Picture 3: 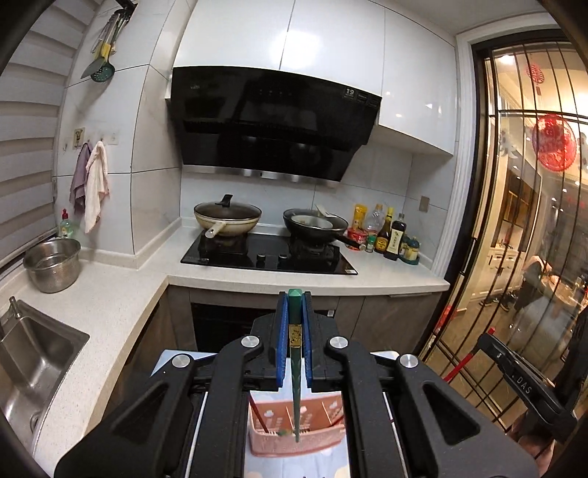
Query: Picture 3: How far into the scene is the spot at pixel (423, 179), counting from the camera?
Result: 124.1 centimeters
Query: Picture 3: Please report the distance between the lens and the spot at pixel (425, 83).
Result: 80.7 centimeters
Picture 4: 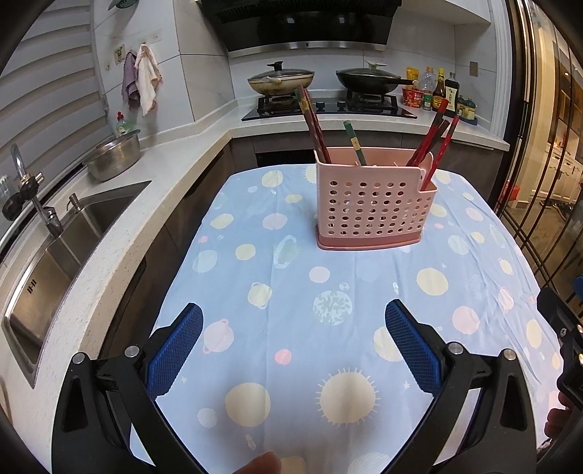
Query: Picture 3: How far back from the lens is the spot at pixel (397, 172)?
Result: 136.4 centimeters
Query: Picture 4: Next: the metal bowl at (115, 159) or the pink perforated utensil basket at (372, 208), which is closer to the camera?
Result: The pink perforated utensil basket
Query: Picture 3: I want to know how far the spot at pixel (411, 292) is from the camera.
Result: 93.2 centimeters
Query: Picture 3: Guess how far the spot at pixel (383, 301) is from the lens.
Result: 93.3 centimeters
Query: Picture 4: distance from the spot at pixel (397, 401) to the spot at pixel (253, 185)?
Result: 49.8 centimeters
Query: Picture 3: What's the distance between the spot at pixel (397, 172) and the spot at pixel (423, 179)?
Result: 19.1 centimeters
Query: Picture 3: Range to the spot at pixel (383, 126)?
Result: 86.6 centimeters
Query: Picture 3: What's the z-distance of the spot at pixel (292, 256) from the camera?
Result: 105.5 centimeters
